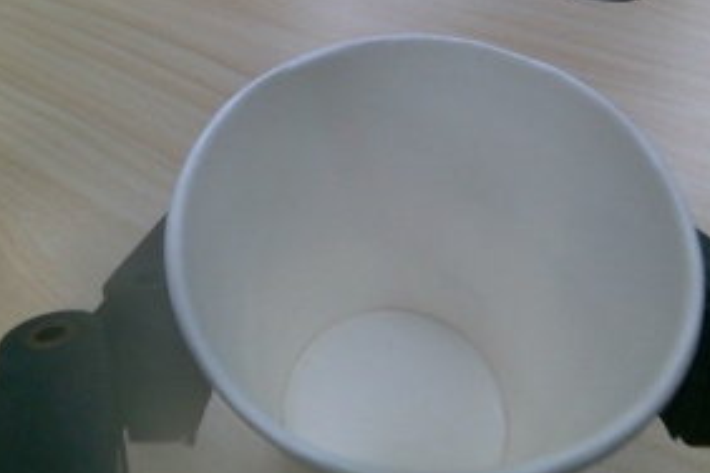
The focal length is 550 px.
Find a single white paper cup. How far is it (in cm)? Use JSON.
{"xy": [421, 265], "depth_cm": 11.0}
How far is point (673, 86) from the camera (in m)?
0.215
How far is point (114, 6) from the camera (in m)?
0.254
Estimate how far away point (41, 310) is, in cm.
15.4
